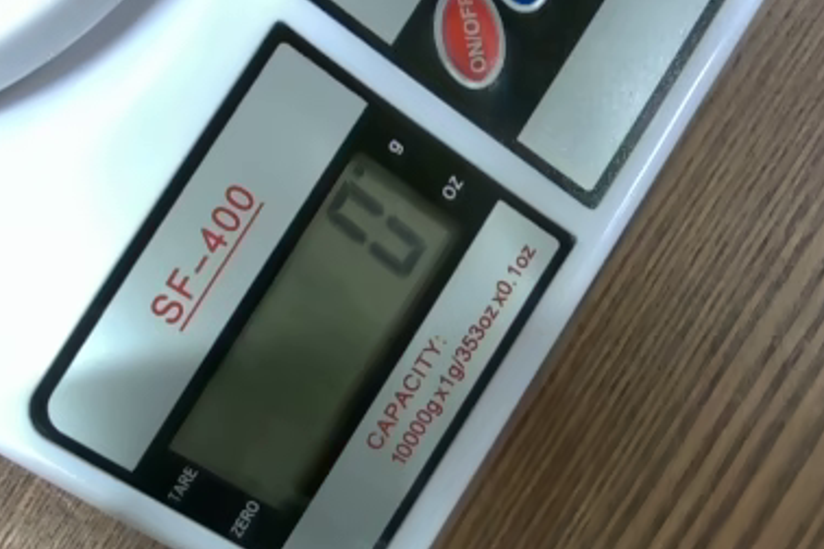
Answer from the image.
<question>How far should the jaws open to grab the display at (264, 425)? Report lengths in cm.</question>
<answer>2.1 cm</answer>
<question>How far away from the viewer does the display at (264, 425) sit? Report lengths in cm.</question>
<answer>10.6 cm</answer>
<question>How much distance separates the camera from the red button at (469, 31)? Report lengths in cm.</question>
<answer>10.7 cm</answer>
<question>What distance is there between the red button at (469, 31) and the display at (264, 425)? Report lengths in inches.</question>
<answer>2.6 in</answer>
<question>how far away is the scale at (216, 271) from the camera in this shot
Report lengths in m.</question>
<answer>0.102 m</answer>
